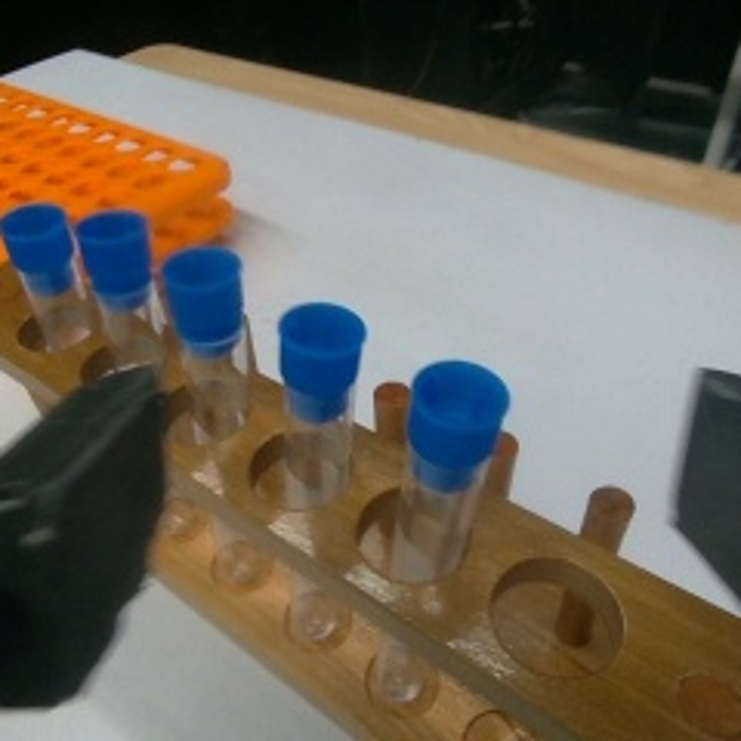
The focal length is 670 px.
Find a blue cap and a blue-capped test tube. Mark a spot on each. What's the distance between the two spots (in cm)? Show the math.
Blue cap: at (319, 328), depth ≈ 12.8 cm
Blue-capped test tube: at (458, 390), depth ≈ 11.5 cm
Difference in the image plane ≈ 2.7 cm
Depth difference = 12.8 - 11.5 = 1.3 cm
Distance = sqrt(difference in the image plane^2 + depth difference^2) = sqrt(2.7^2 + 1.3^2) = 3.0 cm
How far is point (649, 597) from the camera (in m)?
0.121
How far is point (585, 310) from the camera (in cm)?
31.6
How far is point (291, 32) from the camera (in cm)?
163.3
